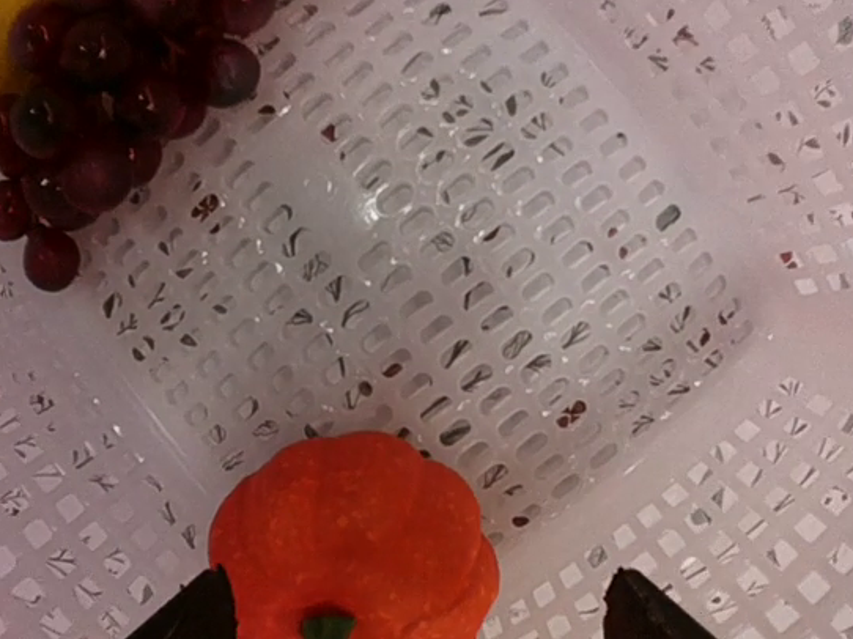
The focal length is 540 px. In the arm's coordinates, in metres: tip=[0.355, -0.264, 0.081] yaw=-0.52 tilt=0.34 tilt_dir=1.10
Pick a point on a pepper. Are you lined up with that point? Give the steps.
Pepper: pixel (354, 553)
Where the gripper would land: (421, 544)
Offset right in the image ≈ -0.015 m
Offset up in the image ≈ 0.000 m
Image right, in the arm's axes = (cos(yaw), sin(yaw)) = (cos(-0.52), sin(-0.52)) = (0.868, -0.497)
Image up, in the arm's axes = (-sin(yaw), cos(yaw)) = (0.497, 0.868)
Move = offset right × image right + offset up × image up = -0.015 × (0.868, -0.497) + 0.000 × (0.497, 0.868) = (-0.013, 0.007) m
Goal = tip + move = (0.355, -0.264) + (-0.013, 0.007) = (0.342, -0.257) m
Distance to move = √((-0.013)² + 0.007²) = 0.015 m
Lined up (within 0.02 m)? 0.015 < 0.02, so yes
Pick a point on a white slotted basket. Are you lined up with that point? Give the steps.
White slotted basket: pixel (565, 222)
Where the gripper would land: (421, 544)
Offset right in the image ≈ 0.043 m
Offset up in the image ≈ 0.078 m
Image right, in the arm's axes = (cos(yaw), sin(yaw)) = (cos(-0.52), sin(-0.52)) = (0.868, -0.497)
Image up, in the arm's axes = (-sin(yaw), cos(yaw)) = (0.497, 0.868)
Move = offset right × image right + offset up × image up = 0.043 × (0.868, -0.497) + 0.078 × (0.497, 0.868) = (0.076, 0.046) m
Goal = tip + move = (0.355, -0.264) + (0.076, 0.046) = (0.431, -0.218) m
Distance to move = √(0.076² + 0.046²) = 0.089 m
Lined up (within 0.02 m)? 0.089 ≥ 0.02, so no
